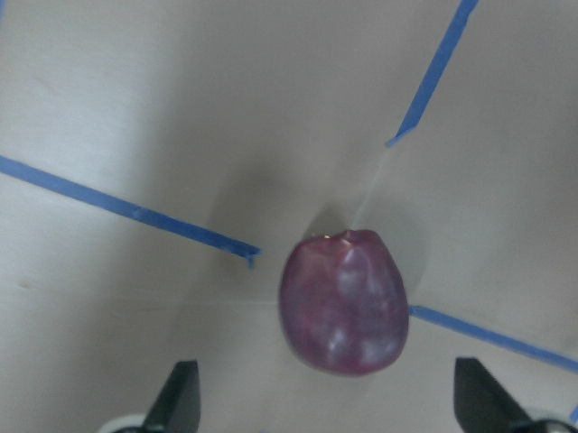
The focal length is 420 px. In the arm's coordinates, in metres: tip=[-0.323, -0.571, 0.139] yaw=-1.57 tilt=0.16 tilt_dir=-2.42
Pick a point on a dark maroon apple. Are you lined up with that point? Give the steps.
Dark maroon apple: at (341, 298)
Spot straight below the gripper: (292, 265)
Offset right in the picture: about 0.026 m
Offset up in the picture: about -0.013 m
Picture right, in the arm's axes = (cos(yaw), sin(yaw)) = (cos(-1.57), sin(-1.57)) = (0.001, -1.000)
Picture up, in the arm's axes = (-sin(yaw), cos(yaw)) = (1.000, 0.001)
Move = offset right * picture right + offset up * picture up = 0.026 * (0.001, -1.000) + (-0.013) * (1.000, 0.001) = (-0.013, -0.026) m
Target = tip + move = (-0.323, -0.571) + (-0.013, -0.026) = (-0.336, -0.597) m
Length of the move = sqrt((-0.013)^2 + (-0.026)^2) = 0.029 m
Lined up (within 0.02 m)? 0.029 >= 0.02, so no
